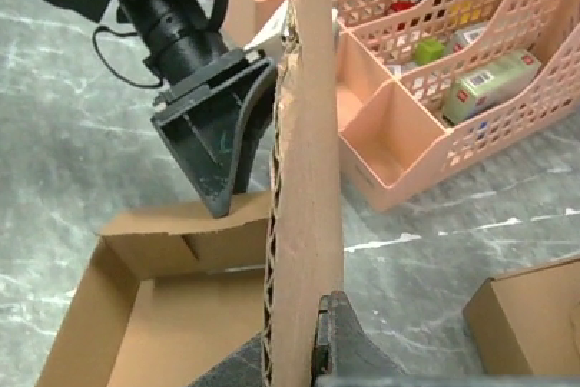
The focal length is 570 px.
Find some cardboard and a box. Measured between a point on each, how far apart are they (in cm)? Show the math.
Cardboard: at (168, 297), depth ~ 46.4 cm
Box: at (493, 85), depth ~ 62.0 cm
Offset across the image ~ 37.8 cm
Depth offset = 62.0 - 46.4 = 15.6 cm
Distance = sqrt(offset across the image**2 + depth offset**2) = sqrt(37.8**2 + 15.6**2) = 40.9 cm
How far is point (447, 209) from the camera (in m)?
0.59
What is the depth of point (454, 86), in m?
0.62
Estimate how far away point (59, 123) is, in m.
0.57
